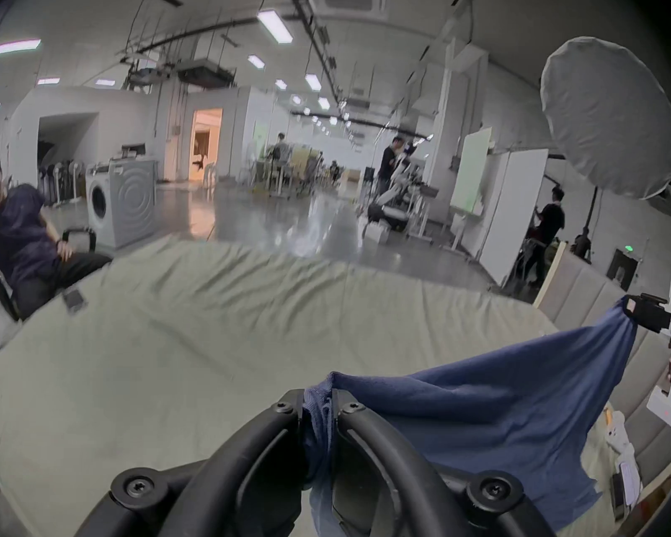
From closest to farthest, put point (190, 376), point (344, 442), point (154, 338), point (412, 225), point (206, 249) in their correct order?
1. point (344, 442)
2. point (190, 376)
3. point (154, 338)
4. point (206, 249)
5. point (412, 225)

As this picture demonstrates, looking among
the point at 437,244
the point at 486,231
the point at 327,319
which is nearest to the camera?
the point at 327,319

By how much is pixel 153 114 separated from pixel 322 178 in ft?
18.389

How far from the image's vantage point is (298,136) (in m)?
6.587

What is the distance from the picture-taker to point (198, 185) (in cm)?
543.8

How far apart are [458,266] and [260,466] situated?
343.6 cm

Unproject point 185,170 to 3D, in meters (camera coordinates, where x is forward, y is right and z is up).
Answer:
(5.957, -4.486, 3.099)

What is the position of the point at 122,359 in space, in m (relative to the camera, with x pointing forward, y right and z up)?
(0.336, -0.443, -0.181)

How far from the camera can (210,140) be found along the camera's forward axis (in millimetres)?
5931

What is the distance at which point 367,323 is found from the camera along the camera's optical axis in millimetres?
645

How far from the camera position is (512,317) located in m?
0.848

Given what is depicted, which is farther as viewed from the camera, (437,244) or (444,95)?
(444,95)

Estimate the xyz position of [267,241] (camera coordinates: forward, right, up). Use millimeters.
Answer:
(2570, -751, 303)

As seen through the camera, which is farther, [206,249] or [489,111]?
[489,111]

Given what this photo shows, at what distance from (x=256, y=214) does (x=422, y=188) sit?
2.762 metres

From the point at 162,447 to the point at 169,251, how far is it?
0.800m

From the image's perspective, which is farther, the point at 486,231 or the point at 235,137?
the point at 235,137

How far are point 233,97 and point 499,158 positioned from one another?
6766 mm

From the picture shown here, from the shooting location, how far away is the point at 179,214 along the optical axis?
10.433 feet

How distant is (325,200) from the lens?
18.059 ft

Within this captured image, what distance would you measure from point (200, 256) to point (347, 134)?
708.1 cm

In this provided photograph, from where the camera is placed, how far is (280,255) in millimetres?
955

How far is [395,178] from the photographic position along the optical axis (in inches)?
147.39
